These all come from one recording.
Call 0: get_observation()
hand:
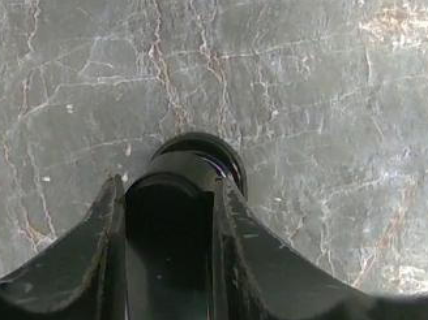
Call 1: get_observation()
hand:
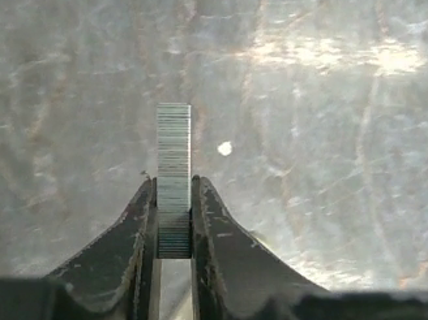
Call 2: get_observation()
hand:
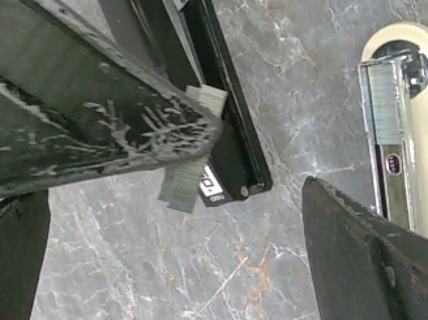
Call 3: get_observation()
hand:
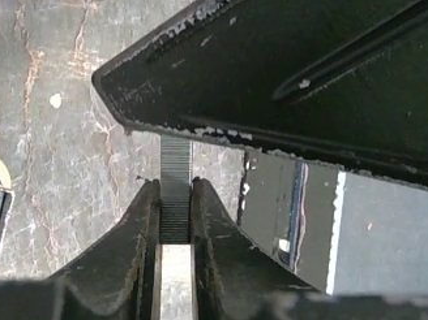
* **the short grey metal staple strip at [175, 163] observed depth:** 126 millimeters
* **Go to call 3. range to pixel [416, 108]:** 92 millimeters
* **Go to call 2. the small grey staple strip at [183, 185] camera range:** 149 millimeters
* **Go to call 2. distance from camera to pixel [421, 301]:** 78 millimeters
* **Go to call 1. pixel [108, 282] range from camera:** 77 millimeters
